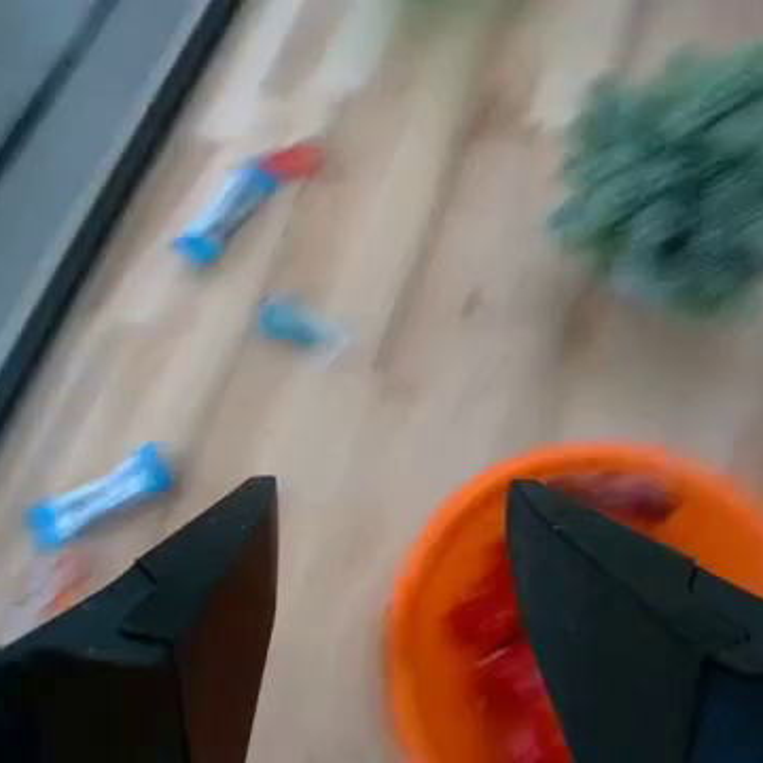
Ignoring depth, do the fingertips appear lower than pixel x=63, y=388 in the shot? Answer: yes
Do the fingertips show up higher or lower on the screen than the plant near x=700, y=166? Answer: lower
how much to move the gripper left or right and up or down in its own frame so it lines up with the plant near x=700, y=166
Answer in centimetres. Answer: 16.7 cm right; 4.4 cm up
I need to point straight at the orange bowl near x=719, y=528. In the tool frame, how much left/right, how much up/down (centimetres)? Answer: 14.5 cm right; 9.2 cm down
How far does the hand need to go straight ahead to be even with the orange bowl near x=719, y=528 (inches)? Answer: ~5.6 in
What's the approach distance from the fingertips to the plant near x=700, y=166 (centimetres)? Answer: ~25.1 cm
